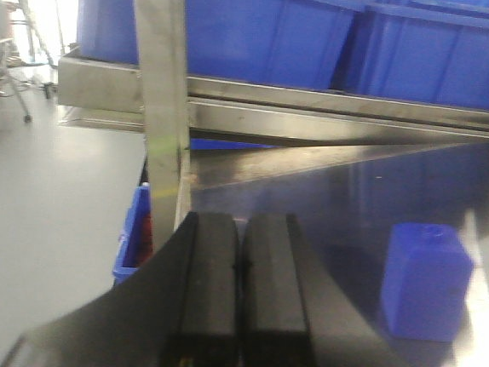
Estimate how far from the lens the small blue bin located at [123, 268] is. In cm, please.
91.5

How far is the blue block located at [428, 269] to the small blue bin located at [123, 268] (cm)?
75.5

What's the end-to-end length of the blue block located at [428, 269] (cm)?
8.1

